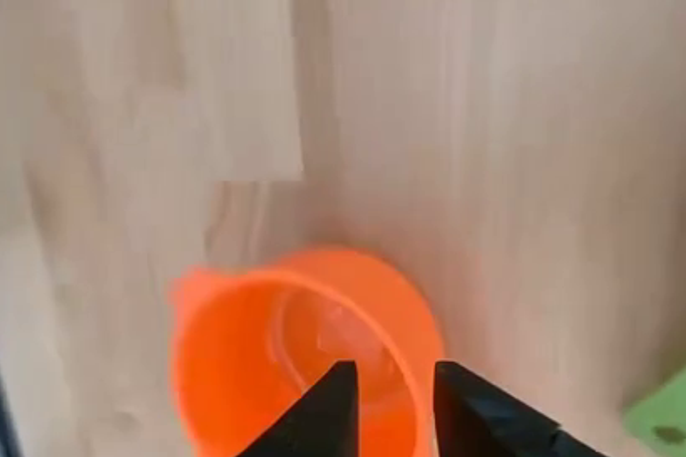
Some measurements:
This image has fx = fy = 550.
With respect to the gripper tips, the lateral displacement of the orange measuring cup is 23 millimetres left.
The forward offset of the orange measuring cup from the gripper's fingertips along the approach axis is 91 millimetres.
